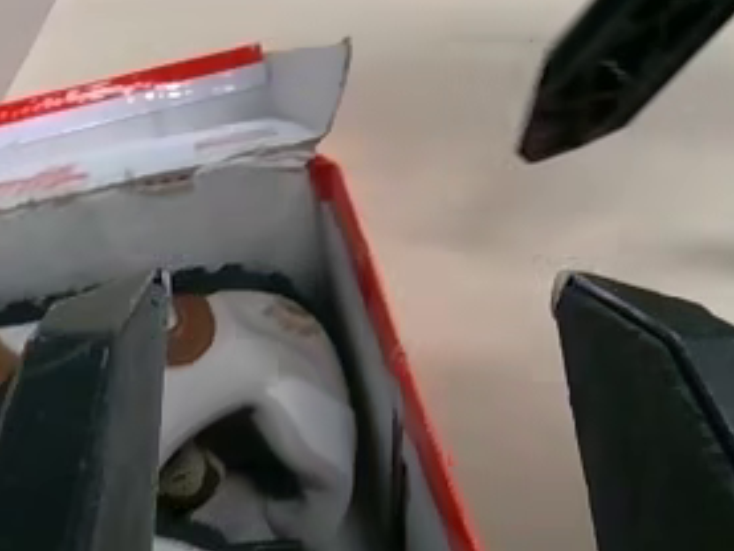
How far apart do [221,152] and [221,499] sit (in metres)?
0.08

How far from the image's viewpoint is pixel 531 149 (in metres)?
0.28

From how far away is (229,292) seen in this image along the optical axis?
25.3 cm

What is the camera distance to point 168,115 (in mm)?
266

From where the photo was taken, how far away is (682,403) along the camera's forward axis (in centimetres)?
7.5

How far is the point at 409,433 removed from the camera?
0.21m

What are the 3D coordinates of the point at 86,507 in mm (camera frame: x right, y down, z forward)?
(-18, 14, 64)

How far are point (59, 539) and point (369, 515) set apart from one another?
19.8 cm

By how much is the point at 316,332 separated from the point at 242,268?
28 millimetres

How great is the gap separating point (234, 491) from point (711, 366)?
0.589ft

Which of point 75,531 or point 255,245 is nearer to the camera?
point 75,531

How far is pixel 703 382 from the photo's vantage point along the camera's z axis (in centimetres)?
7.6

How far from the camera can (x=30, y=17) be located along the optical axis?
464 mm

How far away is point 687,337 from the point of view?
81 mm

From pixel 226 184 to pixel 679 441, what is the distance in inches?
7.40

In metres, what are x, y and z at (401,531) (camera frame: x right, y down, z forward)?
(0.007, 0.056, 0.230)

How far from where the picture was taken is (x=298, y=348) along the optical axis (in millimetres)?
243

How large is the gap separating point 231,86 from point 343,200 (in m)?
0.05

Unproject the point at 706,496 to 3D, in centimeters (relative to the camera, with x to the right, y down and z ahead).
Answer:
(2.2, 1.5, 7.1)
